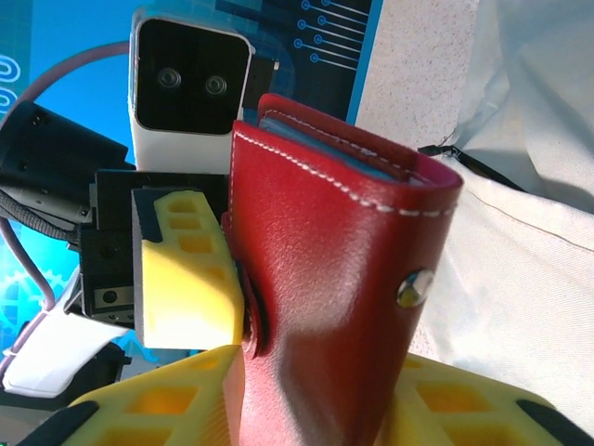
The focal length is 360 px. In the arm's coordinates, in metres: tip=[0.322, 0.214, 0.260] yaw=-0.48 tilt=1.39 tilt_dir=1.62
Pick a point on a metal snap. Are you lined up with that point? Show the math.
Metal snap: pixel (415, 289)
Going straight down, the gripper lands at: (303, 361)
Error right in the image ≈ 0.049 m
Error up in the image ≈ 0.001 m
Image right, in the arm's axes = (cos(yaw), sin(yaw)) = (cos(-0.48), sin(-0.48)) = (0.887, -0.462)
Image up, in the arm's axes = (-sin(yaw), cos(yaw)) = (0.462, 0.887)
Move = error right × image right + error up × image up = 0.049 × (0.887, -0.462) + 0.001 × (0.462, 0.887) = (0.044, -0.022) m
Goal = tip + move = (0.322, 0.214) + (0.044, -0.022) = (0.366, 0.192) m
Distance to move = √(0.044² + (-0.022)²) = 0.049 m
Lined up (within 0.02 m)? 0.049 ≥ 0.02, so no
